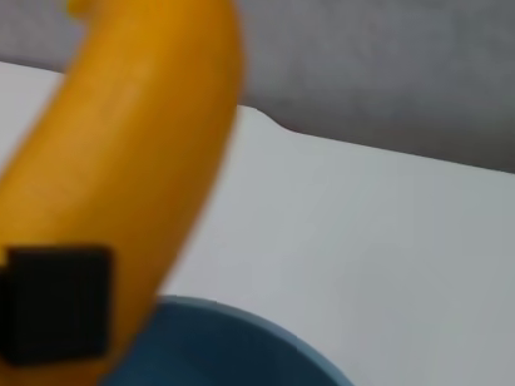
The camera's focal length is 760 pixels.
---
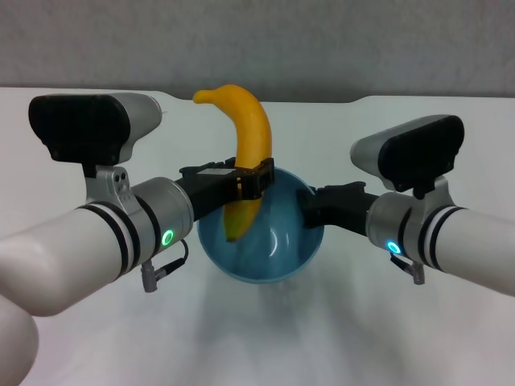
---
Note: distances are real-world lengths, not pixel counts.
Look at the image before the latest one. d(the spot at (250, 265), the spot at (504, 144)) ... 21.4 cm.
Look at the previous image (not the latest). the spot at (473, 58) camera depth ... 52.1 cm.
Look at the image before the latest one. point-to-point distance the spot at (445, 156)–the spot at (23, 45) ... 43.6 cm.
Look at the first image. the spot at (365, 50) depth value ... 56.0 cm.
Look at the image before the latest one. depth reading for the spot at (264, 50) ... 60.7 cm.
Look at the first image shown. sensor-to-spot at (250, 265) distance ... 46.4 cm.
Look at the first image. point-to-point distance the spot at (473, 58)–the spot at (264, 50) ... 16.6 cm.
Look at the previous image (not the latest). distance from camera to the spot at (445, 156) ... 57.8 cm.
